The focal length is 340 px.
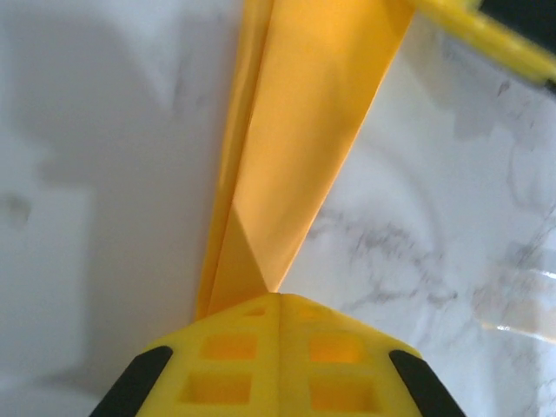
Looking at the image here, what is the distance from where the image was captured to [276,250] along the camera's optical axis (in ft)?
0.297

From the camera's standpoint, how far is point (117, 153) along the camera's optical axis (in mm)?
66

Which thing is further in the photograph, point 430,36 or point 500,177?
point 500,177

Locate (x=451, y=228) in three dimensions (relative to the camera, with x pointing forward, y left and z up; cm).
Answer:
(15.4, -7.9, -1.0)

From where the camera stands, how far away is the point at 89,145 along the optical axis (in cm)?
6.3

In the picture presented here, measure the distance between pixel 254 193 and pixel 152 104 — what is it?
0.101ft

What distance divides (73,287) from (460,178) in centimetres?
15.3

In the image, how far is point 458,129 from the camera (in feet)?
0.477

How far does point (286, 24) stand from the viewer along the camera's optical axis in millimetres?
84

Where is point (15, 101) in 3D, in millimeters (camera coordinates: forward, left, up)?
(55, 43, 17)

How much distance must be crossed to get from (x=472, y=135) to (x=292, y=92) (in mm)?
108

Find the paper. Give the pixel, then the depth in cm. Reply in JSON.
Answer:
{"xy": [304, 130], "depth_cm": 9.1}

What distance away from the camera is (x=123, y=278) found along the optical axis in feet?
0.228

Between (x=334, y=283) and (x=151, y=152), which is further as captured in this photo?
(x=334, y=283)

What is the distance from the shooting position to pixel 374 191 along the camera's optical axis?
116 millimetres

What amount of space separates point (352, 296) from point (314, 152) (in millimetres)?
53

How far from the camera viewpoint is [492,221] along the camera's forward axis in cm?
18.1

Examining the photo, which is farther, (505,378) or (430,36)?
(505,378)
